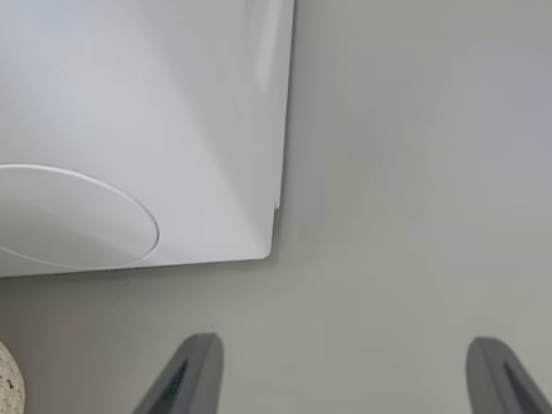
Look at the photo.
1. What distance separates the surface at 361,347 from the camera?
Around 34.4 cm.
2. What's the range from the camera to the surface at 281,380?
It's roughly 34.5 cm from the lens.
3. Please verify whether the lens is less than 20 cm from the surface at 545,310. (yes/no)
no
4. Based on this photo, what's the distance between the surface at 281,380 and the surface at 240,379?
2.4 cm or so.
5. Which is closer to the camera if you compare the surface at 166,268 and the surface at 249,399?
The surface at 249,399.
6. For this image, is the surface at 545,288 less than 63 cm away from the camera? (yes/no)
yes
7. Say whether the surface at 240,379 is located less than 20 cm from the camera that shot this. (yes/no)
no
